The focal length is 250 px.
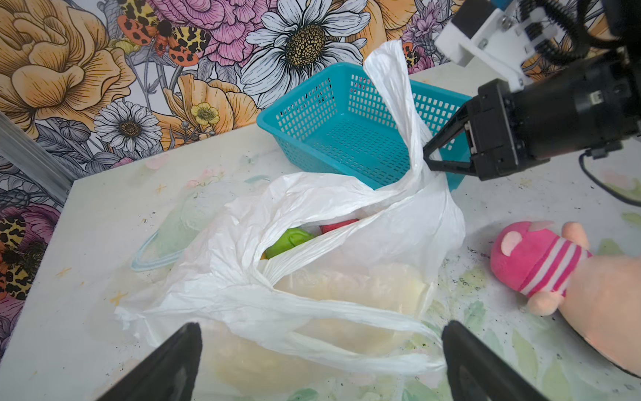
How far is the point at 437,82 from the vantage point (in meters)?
0.661

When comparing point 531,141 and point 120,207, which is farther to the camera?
point 120,207

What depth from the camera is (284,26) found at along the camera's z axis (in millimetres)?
546

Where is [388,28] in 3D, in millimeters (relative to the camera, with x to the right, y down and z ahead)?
(173, -409, 625)

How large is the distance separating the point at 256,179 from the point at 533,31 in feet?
1.480

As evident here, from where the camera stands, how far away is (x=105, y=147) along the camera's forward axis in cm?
59.2

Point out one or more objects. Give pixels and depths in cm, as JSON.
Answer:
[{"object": "bag", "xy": [322, 197], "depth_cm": 25.9}, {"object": "bench", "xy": [93, 251], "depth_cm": 45.3}, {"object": "basket", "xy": [303, 109], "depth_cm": 52.8}]

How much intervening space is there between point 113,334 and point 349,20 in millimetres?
717

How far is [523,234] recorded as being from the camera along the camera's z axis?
12.26 inches

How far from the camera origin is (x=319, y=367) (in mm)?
307

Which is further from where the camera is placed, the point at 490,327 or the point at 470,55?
the point at 490,327

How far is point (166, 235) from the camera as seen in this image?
17.95 inches

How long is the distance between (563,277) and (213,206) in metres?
0.529

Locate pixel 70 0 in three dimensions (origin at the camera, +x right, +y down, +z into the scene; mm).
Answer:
(-424, -317, 418)

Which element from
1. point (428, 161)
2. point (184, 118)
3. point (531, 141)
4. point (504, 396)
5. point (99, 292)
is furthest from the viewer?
point (184, 118)

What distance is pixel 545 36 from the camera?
0.608 feet

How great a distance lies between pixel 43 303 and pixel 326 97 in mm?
611

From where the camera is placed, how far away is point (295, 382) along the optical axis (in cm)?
30.2
